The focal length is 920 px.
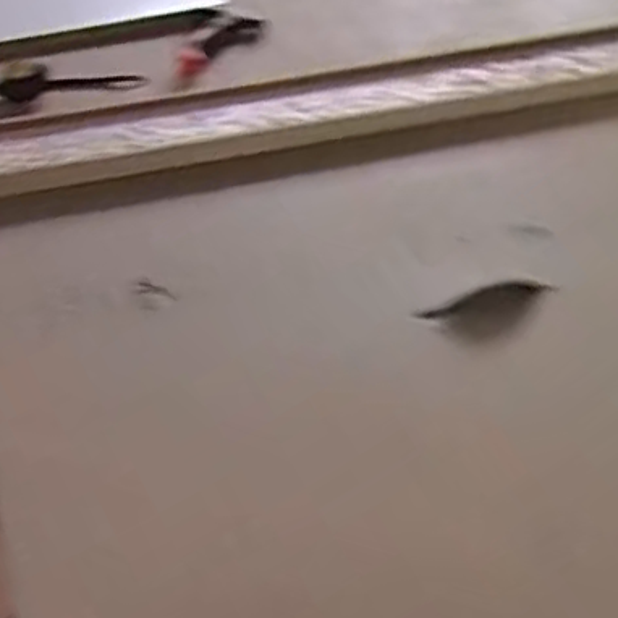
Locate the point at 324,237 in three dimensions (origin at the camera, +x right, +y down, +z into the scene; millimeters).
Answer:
(14, -78, 1002)

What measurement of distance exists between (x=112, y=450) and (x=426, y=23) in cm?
81.5

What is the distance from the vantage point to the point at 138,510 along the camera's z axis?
2.694 ft

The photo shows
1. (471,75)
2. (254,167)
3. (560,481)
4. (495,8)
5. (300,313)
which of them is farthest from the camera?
(495,8)

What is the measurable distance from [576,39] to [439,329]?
0.544 m

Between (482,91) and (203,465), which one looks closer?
(203,465)

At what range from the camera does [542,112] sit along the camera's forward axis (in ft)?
3.834

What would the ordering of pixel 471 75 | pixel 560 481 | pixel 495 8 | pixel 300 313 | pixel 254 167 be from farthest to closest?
pixel 495 8
pixel 471 75
pixel 254 167
pixel 300 313
pixel 560 481

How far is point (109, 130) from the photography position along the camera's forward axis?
42.00 inches

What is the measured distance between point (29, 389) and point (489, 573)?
0.469 m

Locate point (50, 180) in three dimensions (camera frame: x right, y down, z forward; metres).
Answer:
(-0.301, -0.150, 1.039)

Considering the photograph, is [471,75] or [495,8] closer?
[471,75]

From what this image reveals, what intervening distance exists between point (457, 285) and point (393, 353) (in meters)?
0.119

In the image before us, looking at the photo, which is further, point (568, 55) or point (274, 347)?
point (568, 55)

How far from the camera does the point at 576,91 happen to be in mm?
1192

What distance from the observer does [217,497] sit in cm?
80.4

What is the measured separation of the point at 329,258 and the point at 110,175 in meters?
0.280

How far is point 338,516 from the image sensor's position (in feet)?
2.565

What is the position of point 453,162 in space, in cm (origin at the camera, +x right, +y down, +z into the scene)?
(16.6, -17.2, 111.0)

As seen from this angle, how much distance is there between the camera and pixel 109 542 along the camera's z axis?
80.6 cm

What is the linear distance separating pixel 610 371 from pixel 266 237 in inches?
14.48

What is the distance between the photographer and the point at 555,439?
0.844m

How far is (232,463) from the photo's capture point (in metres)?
0.822
